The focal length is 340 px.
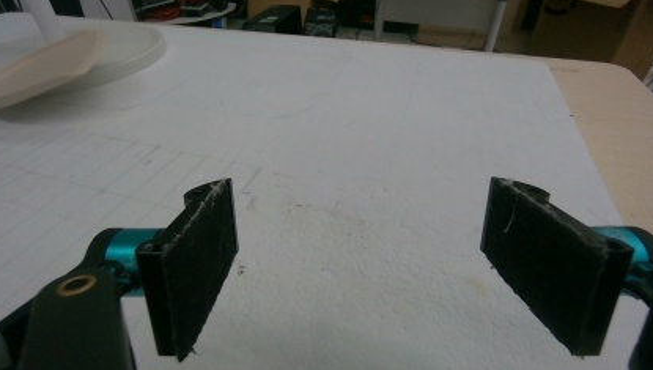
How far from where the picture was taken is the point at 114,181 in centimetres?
20.2

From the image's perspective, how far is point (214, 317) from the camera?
135 millimetres

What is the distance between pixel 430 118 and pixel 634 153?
0.15m

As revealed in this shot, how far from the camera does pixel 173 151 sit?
22.7 centimetres

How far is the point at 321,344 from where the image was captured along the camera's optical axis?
0.415ft

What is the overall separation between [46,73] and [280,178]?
23.0 cm

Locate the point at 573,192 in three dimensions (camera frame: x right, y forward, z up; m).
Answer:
(0.139, 0.192, -0.004)

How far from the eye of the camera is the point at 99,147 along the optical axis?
23.2 centimetres

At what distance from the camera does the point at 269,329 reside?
0.429 ft

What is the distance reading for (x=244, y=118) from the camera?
0.26 m

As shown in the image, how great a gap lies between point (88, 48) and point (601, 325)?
1.231 ft

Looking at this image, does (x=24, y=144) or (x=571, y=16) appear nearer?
(x=24, y=144)

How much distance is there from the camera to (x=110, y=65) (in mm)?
322

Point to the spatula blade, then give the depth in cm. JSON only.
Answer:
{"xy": [44, 68], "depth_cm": 28.5}

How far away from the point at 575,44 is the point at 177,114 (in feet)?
6.90

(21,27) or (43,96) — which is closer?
(43,96)

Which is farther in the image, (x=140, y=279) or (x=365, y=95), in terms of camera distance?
(x=365, y=95)

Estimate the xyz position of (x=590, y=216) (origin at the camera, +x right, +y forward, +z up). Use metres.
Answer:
(0.138, 0.178, -0.016)
